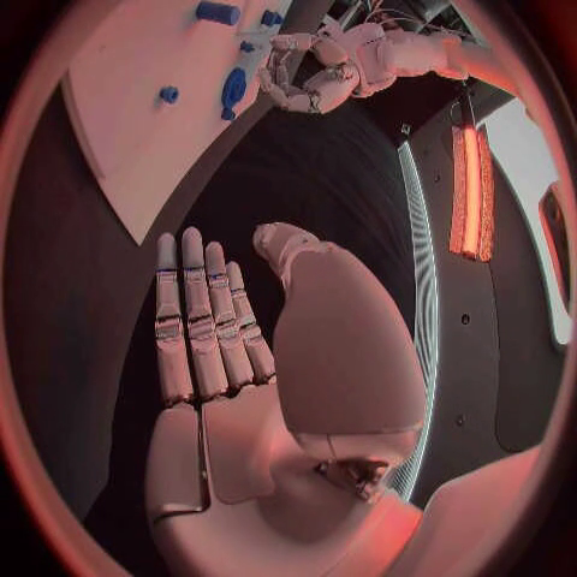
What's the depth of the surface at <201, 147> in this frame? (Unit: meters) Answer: 0.218 meters or so.
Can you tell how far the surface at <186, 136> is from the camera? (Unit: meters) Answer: About 0.165 meters.
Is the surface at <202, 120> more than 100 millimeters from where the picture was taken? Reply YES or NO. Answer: YES
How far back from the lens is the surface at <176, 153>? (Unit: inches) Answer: That's 6.4 inches.
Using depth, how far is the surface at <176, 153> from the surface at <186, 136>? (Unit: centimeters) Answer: About 2.6 centimeters.
